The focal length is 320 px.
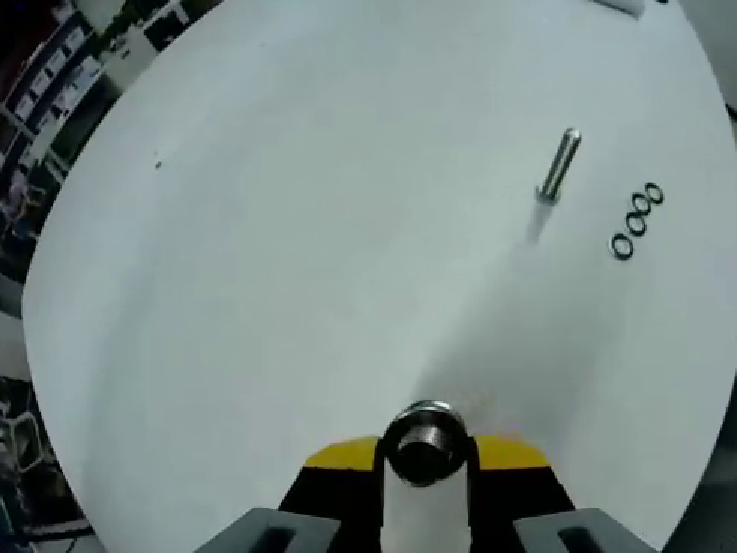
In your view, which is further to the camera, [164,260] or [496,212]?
[164,260]

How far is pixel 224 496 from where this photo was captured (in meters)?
0.175

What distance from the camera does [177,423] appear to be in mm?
202

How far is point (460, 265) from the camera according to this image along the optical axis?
0.598 feet

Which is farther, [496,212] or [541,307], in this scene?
[496,212]

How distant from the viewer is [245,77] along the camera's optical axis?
1.072ft

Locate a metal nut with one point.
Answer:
(425, 442)

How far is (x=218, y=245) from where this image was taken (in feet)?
0.779

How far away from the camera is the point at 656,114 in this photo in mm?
178

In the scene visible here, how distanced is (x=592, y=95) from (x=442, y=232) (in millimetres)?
204

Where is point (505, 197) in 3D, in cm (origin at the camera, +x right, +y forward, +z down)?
(8.7, 18.9, -5.3)

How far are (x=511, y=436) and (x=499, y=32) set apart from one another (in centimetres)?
38.1

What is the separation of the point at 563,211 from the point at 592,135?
8.5 centimetres

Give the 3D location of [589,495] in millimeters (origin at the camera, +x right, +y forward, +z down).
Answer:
(123, 118, 127)

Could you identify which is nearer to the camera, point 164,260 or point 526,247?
point 526,247

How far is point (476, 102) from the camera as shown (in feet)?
0.724

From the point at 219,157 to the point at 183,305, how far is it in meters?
0.146

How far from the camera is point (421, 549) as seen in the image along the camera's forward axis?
0.444 feet
